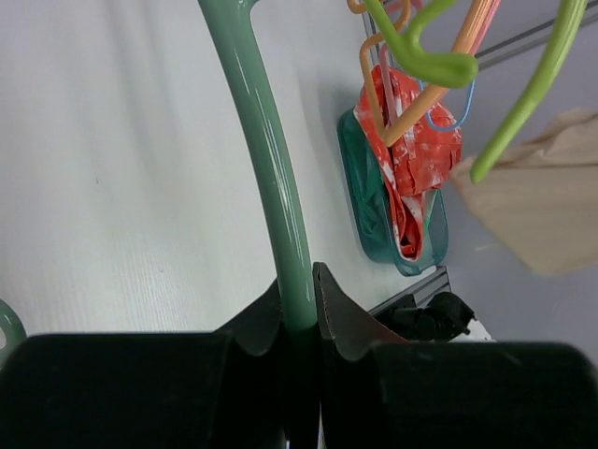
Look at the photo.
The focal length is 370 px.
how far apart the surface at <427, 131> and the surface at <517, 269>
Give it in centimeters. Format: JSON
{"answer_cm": 43.3}
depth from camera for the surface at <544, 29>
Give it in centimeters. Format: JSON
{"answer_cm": 62.8}
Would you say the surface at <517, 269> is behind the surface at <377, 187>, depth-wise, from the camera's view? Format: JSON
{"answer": true}
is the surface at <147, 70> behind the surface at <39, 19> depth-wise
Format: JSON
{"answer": true}
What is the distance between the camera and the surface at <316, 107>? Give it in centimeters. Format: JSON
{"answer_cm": 66.9}
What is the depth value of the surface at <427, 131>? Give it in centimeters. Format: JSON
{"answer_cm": 65.0}
